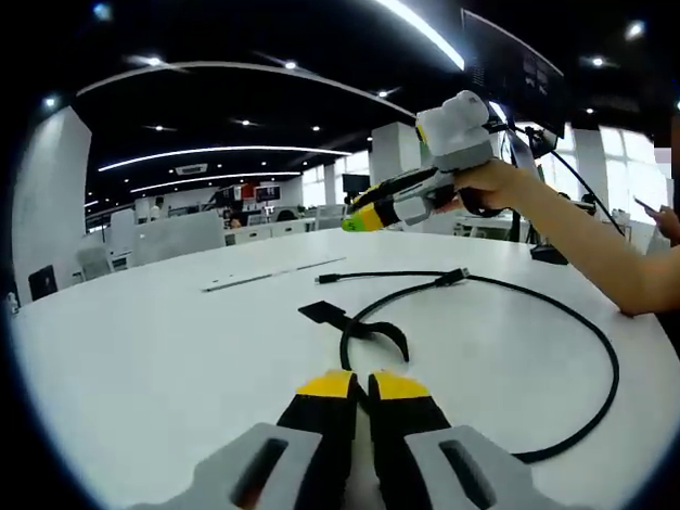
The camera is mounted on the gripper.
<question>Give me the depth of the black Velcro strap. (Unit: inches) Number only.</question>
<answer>8.8</answer>
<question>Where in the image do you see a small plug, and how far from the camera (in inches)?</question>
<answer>(326,280), 13.1 in</answer>
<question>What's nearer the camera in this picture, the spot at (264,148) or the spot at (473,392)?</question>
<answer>spot at (473,392)</answer>
